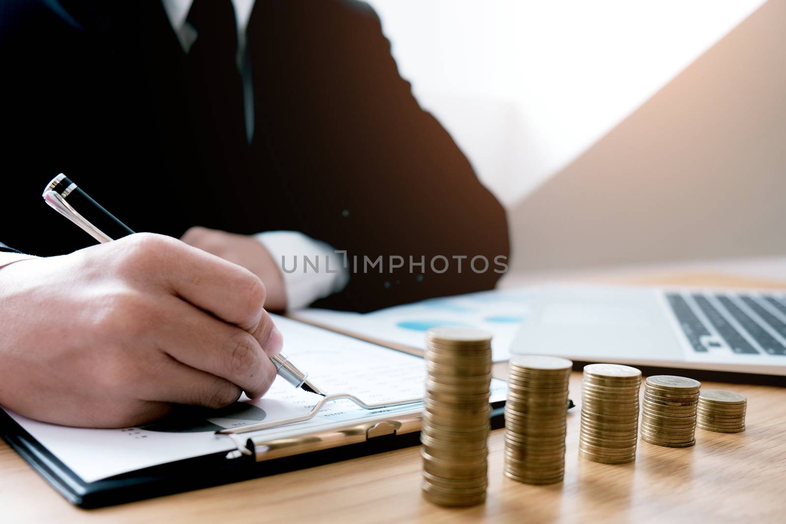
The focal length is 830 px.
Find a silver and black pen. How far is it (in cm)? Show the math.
Position in the image: (118, 229)
Endpoints: (49, 182), (323, 394)
Apparent span = √((323 − 49)² + (394 − 182)²) = 346 px
Actual span ≈ 14.6 cm
Distance = focal length × actual span / apparent span = 830 × 14.6 / 346 = 35.0 cm
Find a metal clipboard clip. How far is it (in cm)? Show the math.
Position in the image: (325, 435)
Endpoints: (226, 454), (420, 413)
Apparent span = √((420 − 226)² + (454 − 413)²) = 198 px
Actual span ≈ 7.5 cm
Distance = focal length × actual span / apparent span = 830 × 7.5 / 198 = 31.4 cm
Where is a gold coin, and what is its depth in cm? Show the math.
Position in the image: (454, 470)
Endpoints: (423, 467), (487, 473)
Apparent span = √((487 − 423)² + (473 − 467)²) = 64 px
Actual span ≈ 2.2 cm
Distance = focal length × actual span / apparent span = 830 × 2.2 / 64 = 28.5 cm
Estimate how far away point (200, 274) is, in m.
0.320
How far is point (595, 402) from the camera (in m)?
0.327
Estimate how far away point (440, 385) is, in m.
0.287
